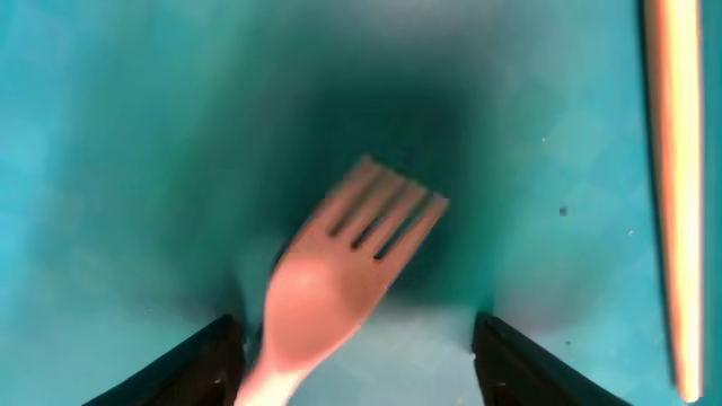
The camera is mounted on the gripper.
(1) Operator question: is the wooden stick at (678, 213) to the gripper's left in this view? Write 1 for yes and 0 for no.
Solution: 0
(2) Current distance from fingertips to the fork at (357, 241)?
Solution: Close to 2.7 cm.
